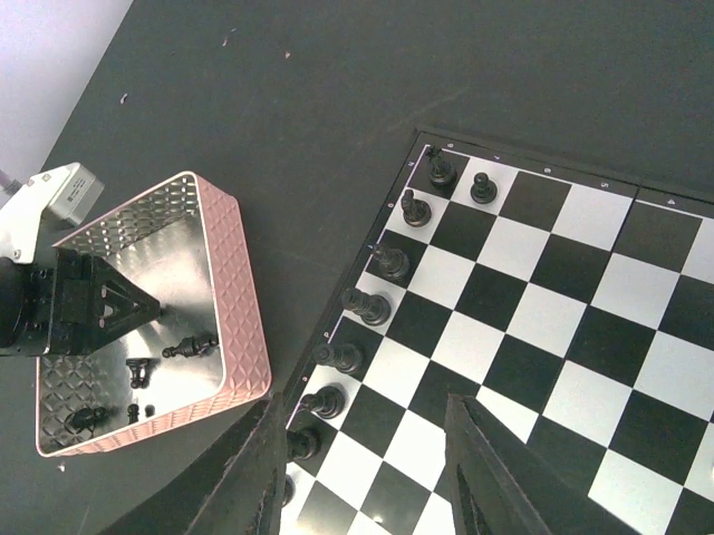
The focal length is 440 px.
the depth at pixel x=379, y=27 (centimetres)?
approximately 36.0 cm
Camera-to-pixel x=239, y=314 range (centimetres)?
approximately 30.0 cm
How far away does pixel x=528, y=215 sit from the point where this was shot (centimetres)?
approximately 25.4 cm
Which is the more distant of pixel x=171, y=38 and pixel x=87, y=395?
pixel x=171, y=38
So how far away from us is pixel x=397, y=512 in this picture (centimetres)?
approximately 23.7 cm
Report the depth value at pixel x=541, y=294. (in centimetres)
approximately 23.9 cm
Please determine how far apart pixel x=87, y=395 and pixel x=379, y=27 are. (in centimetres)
approximately 38.9 cm
